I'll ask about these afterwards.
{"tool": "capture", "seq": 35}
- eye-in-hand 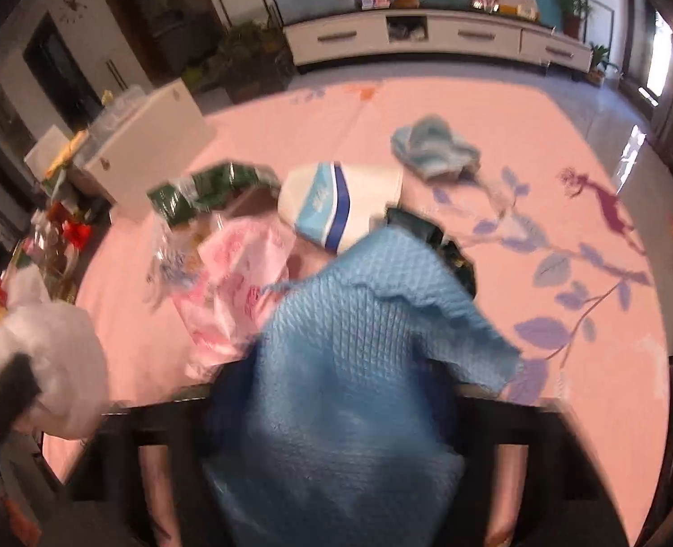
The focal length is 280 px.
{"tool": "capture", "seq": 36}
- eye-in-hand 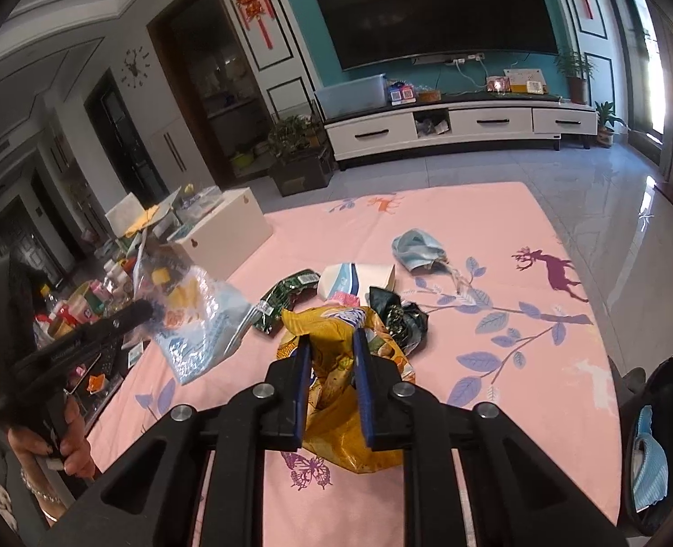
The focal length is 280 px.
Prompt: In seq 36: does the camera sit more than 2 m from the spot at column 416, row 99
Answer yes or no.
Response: no

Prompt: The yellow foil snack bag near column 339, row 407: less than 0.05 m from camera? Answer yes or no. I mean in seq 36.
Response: no

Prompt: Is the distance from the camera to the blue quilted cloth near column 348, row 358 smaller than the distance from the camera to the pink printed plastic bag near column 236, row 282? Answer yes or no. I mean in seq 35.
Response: yes

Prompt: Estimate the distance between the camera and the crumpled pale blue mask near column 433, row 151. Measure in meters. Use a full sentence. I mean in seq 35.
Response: The crumpled pale blue mask near column 433, row 151 appears at a camera distance of 0.207 m.

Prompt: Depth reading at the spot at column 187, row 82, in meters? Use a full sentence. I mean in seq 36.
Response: The distance from the camera to the spot at column 187, row 82 is 2.132 m.

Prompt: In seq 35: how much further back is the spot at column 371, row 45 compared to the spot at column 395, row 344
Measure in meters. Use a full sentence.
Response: How much farther the spot at column 371, row 45 is than the spot at column 395, row 344 from the camera: 1.124 m.

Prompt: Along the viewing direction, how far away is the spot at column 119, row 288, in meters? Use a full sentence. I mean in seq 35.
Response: The camera is separated from the spot at column 119, row 288 by 0.256 m.

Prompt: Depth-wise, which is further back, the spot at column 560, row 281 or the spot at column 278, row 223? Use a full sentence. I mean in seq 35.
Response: Of the spot at column 560, row 281 and the spot at column 278, row 223, the more remote from the camera is the spot at column 278, row 223.

